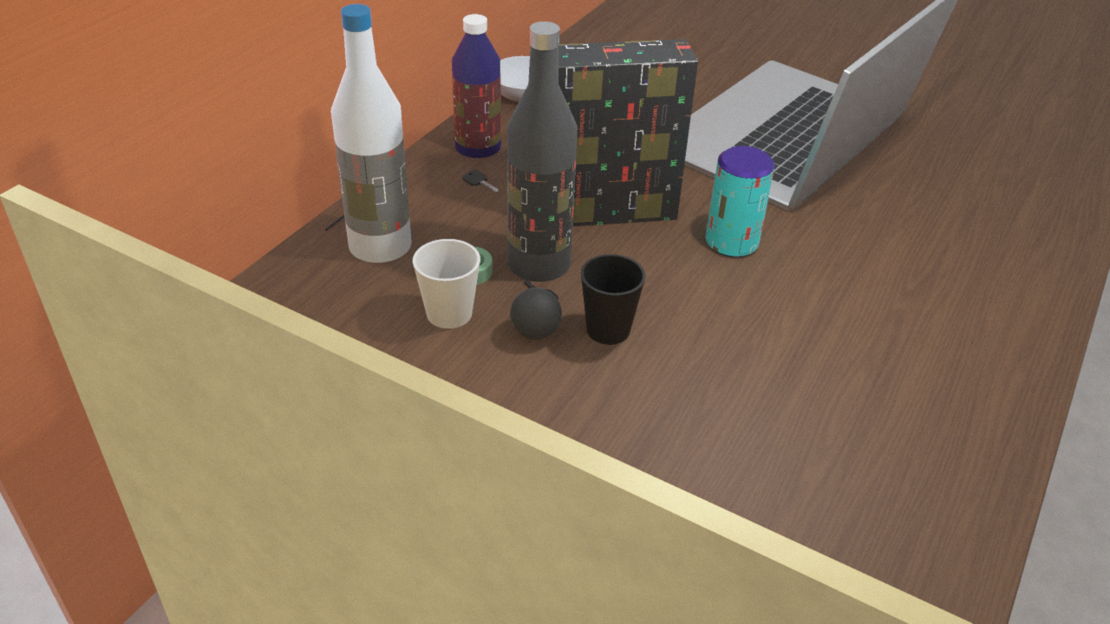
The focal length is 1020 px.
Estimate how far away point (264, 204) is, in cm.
164.2
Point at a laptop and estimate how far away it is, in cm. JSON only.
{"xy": [800, 103], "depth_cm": 150.9}
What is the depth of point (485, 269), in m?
1.186
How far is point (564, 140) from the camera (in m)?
1.083
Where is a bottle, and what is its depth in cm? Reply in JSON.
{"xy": [369, 149], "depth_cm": 111.5}
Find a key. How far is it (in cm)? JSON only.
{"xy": [478, 179], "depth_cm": 135.0}
